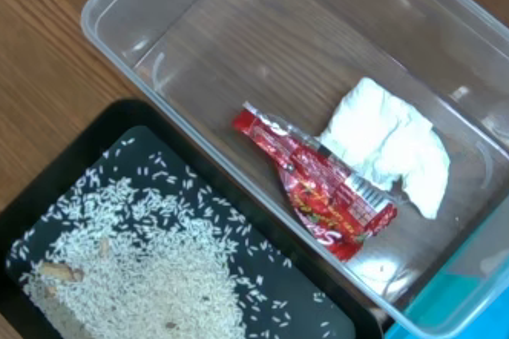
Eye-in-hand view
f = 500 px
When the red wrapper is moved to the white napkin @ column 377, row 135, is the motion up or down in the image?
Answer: Up
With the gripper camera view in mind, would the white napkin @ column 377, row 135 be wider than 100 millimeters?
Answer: Nope
